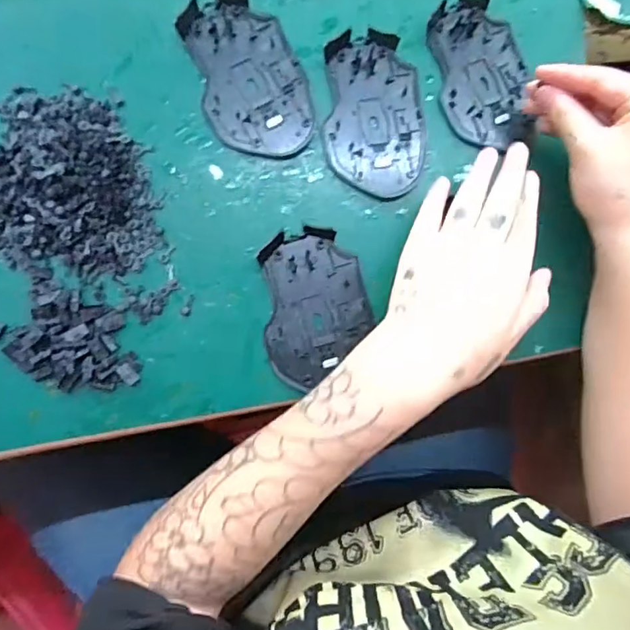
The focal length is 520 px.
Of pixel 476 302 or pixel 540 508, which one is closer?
pixel 476 302

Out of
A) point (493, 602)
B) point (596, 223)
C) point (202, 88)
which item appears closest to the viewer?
point (493, 602)

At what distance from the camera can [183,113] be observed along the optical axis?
365 millimetres

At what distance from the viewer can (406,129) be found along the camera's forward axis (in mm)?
375

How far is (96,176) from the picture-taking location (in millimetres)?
346

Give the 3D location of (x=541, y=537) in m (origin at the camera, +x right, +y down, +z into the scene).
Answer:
(0.143, 0.140, 0.314)

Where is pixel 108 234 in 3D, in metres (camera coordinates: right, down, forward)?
(-0.133, -0.052, 0.348)

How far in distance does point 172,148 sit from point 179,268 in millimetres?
82

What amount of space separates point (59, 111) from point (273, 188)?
0.144 m

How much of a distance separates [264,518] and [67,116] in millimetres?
283

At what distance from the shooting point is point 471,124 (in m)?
0.379

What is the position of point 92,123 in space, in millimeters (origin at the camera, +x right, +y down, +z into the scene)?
(-144, -125, 351)

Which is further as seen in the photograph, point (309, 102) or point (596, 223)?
point (309, 102)

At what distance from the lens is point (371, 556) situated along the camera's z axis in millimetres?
363

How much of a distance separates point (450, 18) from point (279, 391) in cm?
30.1

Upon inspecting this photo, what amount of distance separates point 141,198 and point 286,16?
0.547 feet

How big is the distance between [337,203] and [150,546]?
0.820 ft

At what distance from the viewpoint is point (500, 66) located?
1.260ft

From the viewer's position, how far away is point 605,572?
10.68 inches

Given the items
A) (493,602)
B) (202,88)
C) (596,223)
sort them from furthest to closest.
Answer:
(202,88), (596,223), (493,602)

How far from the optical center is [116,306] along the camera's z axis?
35.1 centimetres

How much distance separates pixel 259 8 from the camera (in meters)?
0.371
